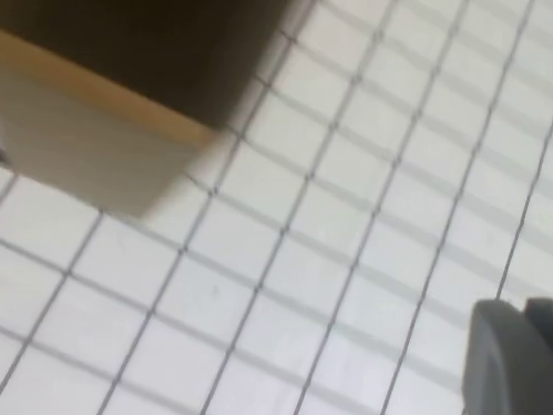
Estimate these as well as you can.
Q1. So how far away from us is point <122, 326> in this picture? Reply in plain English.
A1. The distance between the lens and point <122, 326> is 35.2 centimetres.

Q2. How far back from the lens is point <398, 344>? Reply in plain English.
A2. The camera is separated from point <398, 344> by 39.7 centimetres.

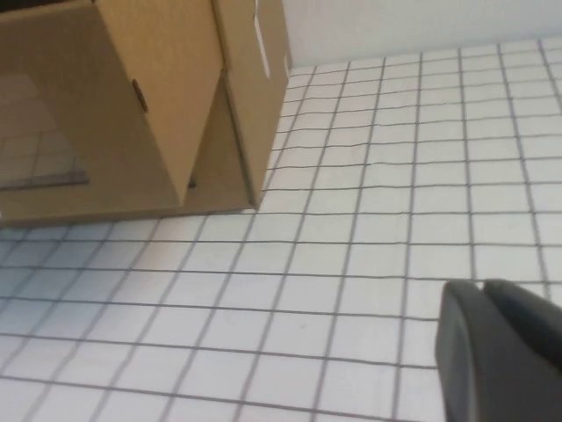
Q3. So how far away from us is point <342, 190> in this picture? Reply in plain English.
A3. The distance between the lens and point <342, 190> is 51.1 centimetres.

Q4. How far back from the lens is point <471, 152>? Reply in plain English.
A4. The camera is separated from point <471, 152> by 51.7 centimetres.

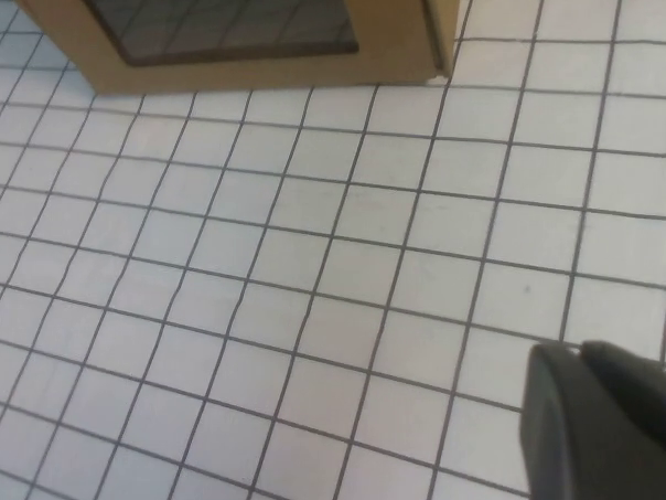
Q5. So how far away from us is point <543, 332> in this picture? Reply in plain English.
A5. The distance between the lens and point <543, 332> is 36.1 centimetres.

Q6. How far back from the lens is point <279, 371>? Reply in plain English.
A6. The camera is separated from point <279, 371> by 39.9 centimetres.

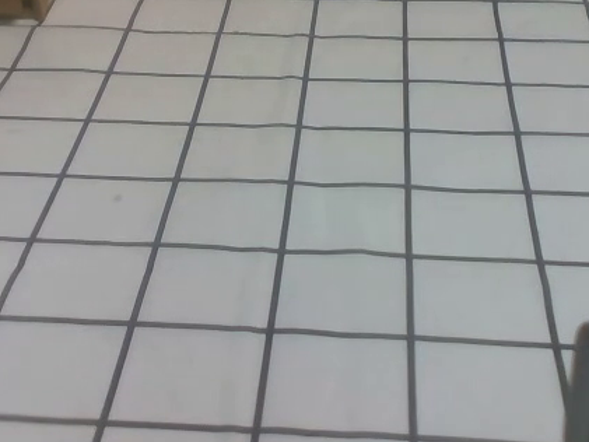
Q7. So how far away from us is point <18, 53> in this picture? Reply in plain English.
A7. The distance between the lens and point <18, 53> is 43.0 centimetres.

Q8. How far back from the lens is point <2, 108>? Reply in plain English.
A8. The camera is separated from point <2, 108> by 39.5 centimetres.

